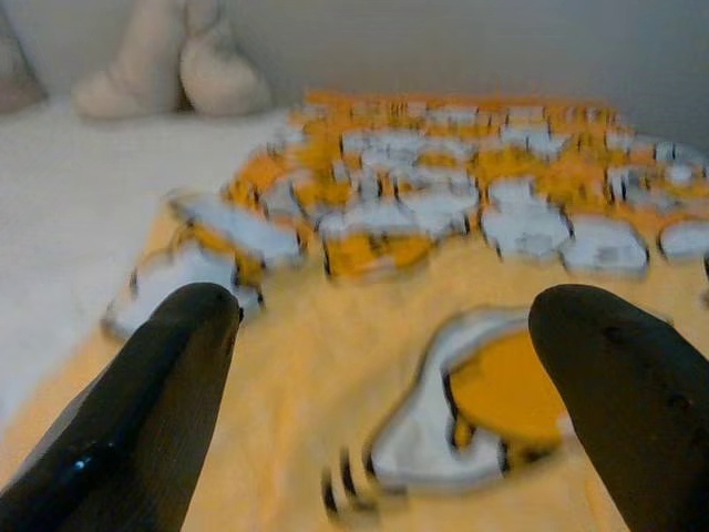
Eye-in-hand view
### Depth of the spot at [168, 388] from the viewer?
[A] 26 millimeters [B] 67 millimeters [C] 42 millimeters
B

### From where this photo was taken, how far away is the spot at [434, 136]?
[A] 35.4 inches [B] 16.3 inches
A

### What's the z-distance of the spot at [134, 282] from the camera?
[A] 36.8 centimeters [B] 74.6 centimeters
A

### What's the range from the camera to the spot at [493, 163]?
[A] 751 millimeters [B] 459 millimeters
A

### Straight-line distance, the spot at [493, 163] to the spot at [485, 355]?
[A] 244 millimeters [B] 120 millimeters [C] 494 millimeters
C

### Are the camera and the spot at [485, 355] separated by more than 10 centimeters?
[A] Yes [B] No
A

